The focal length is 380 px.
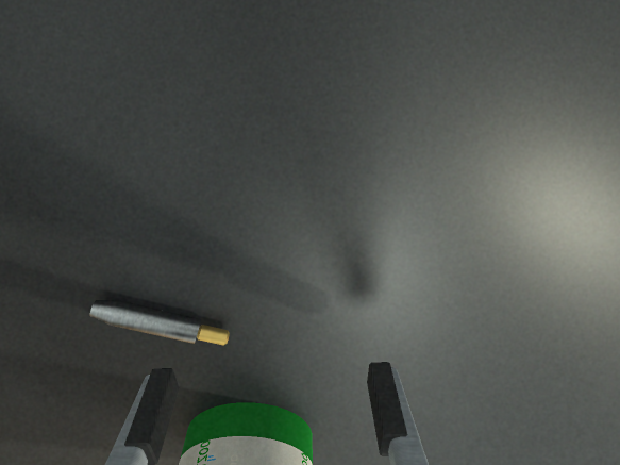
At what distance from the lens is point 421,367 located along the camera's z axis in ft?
0.518

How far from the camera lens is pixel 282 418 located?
0.170 meters

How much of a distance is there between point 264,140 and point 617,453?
25.1 centimetres

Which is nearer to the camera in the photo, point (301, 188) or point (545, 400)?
point (301, 188)

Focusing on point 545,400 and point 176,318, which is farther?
point 545,400

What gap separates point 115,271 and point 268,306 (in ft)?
0.171

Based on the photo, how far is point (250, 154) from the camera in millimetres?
103

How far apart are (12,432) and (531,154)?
0.248 m

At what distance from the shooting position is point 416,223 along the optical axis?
0.116 m

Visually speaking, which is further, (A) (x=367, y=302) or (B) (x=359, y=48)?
(A) (x=367, y=302)

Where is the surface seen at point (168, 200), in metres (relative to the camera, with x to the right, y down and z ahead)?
(-0.041, -0.009, 0.110)

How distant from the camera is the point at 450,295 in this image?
0.439 ft

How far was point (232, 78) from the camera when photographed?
0.299 ft

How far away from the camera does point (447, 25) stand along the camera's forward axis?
8.5cm

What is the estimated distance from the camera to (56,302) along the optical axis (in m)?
0.134

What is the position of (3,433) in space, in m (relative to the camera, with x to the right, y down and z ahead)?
(-0.148, 0.097, 0.184)

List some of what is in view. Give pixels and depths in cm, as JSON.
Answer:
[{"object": "plug", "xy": [156, 321], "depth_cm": 13.0}]

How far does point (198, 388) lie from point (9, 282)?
0.082m
